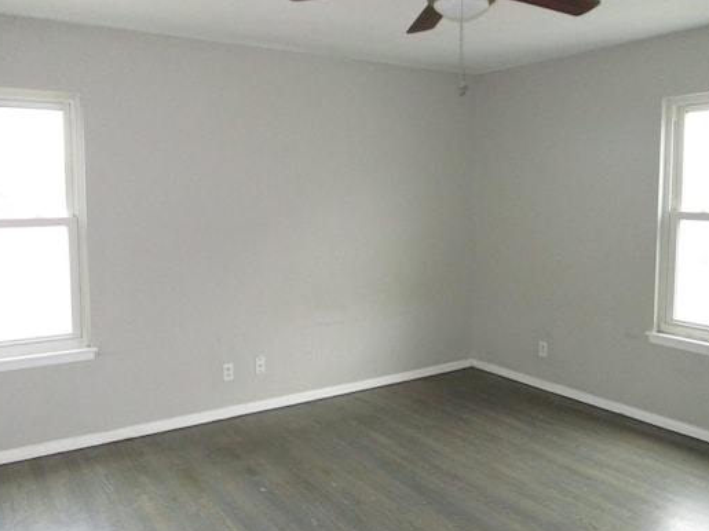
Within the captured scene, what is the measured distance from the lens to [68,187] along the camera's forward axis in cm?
341

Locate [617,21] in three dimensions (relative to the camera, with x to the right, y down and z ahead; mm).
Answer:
(1488, -1383, 3273)

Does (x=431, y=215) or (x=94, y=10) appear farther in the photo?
(x=431, y=215)

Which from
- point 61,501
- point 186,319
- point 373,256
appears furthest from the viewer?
point 373,256

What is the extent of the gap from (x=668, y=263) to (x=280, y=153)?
8.63 ft

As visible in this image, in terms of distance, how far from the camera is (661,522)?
8.93ft

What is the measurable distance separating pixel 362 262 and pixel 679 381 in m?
2.23

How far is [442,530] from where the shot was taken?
266 cm

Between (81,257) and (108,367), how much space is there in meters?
0.67

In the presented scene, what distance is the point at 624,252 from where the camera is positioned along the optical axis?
3.92 meters

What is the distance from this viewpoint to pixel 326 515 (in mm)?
2791

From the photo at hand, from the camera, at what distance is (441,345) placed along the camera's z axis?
4.97 meters

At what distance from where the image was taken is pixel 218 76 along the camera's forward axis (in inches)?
146

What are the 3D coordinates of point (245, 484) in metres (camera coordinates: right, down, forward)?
(-0.56, 1.12, 3.08)

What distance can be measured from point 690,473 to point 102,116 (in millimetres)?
3796

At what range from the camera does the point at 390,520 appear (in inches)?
108

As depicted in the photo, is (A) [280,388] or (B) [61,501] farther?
(A) [280,388]

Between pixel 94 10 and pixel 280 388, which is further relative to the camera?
pixel 280 388

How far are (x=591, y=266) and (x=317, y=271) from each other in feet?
6.34

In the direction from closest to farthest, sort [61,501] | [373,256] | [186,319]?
[61,501] < [186,319] < [373,256]

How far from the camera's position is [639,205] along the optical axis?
3.80m

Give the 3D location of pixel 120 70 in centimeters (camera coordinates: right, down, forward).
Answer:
(-137, -114, 341)

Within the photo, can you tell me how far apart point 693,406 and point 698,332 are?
0.45 meters
